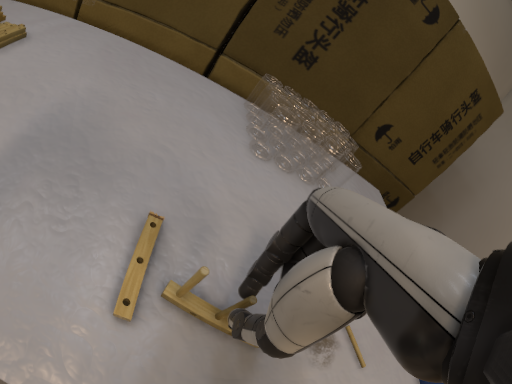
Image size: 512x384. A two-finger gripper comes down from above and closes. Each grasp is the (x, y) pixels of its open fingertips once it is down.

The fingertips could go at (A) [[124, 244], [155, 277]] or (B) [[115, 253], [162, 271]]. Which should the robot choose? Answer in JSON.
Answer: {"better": "A", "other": "blocked"}

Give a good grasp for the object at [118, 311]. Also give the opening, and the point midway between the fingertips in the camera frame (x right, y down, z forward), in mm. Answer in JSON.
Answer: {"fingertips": [[108, 263], [167, 263]], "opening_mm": 74, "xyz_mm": [-138, 85, 249]}

